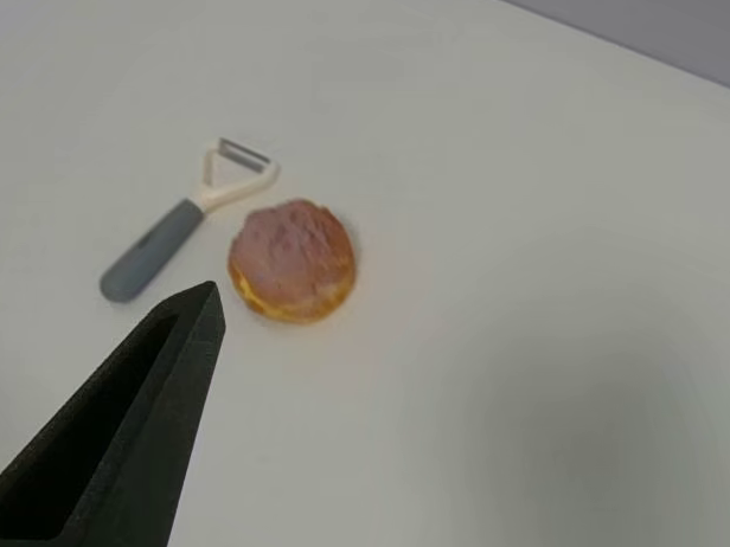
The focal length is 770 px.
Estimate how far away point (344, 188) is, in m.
0.564
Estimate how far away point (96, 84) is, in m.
0.661
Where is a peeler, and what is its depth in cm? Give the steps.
Position in the image: (130, 272)
Endpoints: (100, 290), (256, 152)
Span in pixels = sqrt((256 - 100)^2 + (290 - 152)^2) = 208 px
True span: about 15.6 cm
Distance = focal length * true span / span in pixels = 770 * 15.6 / 208 = 57.8 cm
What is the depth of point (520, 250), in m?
0.512
